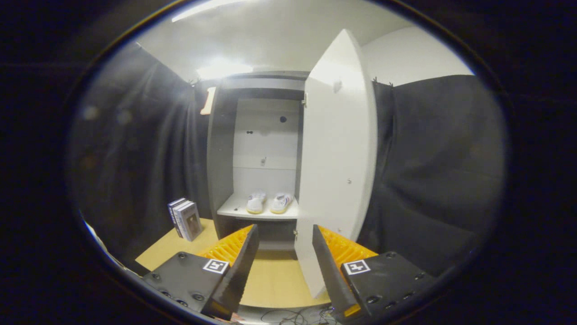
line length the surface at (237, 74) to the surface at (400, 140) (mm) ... 1135
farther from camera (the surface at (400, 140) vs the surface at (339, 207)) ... surface at (400, 140)
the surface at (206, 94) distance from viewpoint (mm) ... 966
